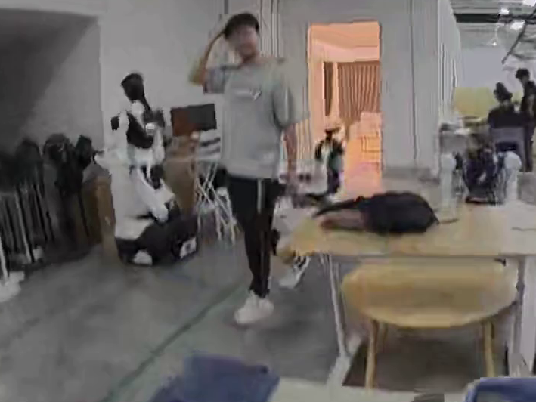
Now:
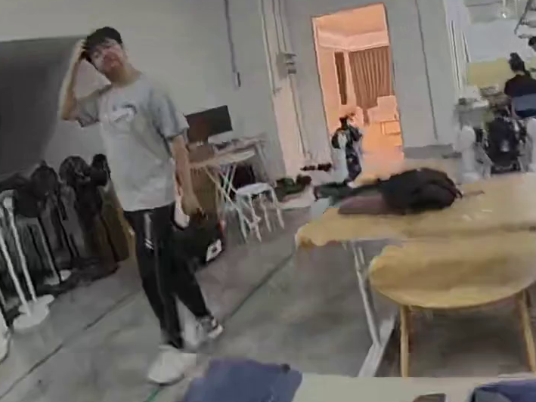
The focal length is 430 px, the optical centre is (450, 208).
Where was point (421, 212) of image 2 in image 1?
[399, 234]
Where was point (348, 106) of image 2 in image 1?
[332, 118]
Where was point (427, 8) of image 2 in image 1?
[421, 30]
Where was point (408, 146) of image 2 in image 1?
[387, 165]
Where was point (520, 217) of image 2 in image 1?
[491, 247]
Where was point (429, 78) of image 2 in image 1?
[415, 100]
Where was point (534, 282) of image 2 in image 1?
[499, 311]
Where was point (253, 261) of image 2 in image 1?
[226, 264]
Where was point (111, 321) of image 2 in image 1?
[80, 305]
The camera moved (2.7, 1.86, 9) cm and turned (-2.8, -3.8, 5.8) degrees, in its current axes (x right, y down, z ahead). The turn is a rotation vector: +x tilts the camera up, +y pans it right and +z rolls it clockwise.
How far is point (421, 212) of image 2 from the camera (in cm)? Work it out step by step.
In image 1: (399, 234)
Lens distortion: small
Without the rotation = (399, 234) rotated by (2.8, 3.8, -5.8) degrees = (430, 216)
Shift in x = 430 - 421 = 9 px, too small to triangulate
Estimated depth ≈ 145.3 cm
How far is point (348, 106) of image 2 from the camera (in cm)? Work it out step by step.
In image 1: (332, 118)
Lens distortion: small
Without the rotation = (332, 118) rotated by (2.8, 3.8, -5.8) degrees = (352, 108)
Shift in x = 352 - 348 = 4 px, too small to triangulate
Estimated depth ≈ 648.4 cm
